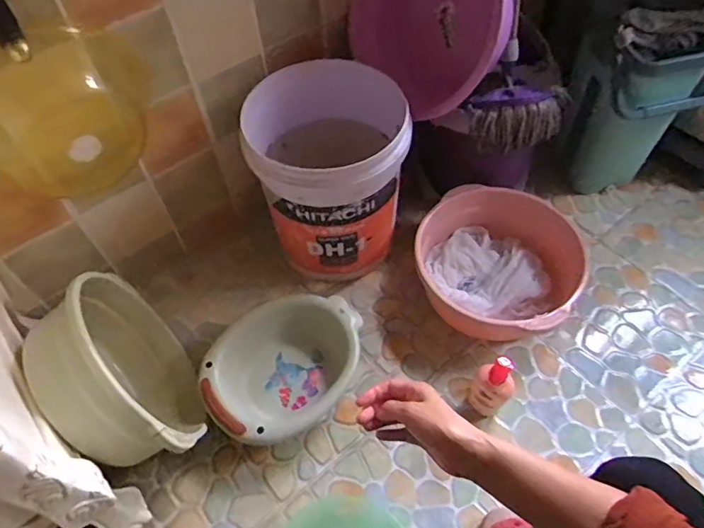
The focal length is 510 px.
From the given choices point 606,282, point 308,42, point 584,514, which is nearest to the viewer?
point 584,514

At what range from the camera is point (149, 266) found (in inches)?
42.35

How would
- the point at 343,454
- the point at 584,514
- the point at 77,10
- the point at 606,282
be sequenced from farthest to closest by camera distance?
the point at 606,282, the point at 343,454, the point at 77,10, the point at 584,514

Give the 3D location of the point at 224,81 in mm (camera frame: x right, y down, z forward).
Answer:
(-239, -341, 962)

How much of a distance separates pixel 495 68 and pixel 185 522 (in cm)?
101.4

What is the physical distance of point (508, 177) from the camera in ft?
3.667

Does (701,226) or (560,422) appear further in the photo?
(701,226)

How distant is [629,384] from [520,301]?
0.262 meters

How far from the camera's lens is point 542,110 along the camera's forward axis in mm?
960

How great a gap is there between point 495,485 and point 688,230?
1031 mm

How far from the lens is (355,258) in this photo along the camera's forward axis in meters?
1.067

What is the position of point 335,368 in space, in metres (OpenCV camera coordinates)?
(-0.033, 0.206, 1.015)

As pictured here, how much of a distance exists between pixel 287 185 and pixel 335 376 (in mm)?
387

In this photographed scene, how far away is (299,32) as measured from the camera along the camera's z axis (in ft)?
3.338

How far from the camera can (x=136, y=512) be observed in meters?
0.826

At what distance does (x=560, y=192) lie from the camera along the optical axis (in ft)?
4.052

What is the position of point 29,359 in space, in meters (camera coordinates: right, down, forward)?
(-0.474, 0.141, 0.755)

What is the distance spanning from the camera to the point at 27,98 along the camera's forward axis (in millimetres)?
740

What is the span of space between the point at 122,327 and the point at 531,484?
2.579 feet

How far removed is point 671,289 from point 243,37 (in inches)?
40.58

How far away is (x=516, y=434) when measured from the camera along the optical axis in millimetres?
947

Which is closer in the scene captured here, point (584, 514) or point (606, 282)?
point (584, 514)
